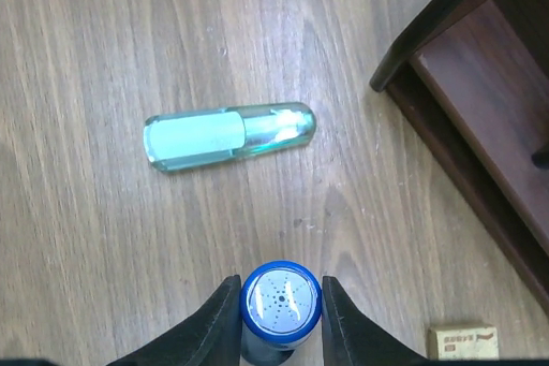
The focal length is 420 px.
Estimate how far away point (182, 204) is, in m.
0.216
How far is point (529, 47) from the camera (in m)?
0.185
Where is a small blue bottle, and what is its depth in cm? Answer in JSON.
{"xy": [282, 301], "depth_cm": 13.2}
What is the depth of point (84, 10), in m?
0.215
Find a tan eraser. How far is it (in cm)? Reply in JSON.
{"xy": [461, 343], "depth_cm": 21.4}
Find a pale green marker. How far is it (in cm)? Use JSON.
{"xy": [227, 136], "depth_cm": 20.6}
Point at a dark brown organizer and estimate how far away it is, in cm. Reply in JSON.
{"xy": [533, 133], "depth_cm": 18.7}
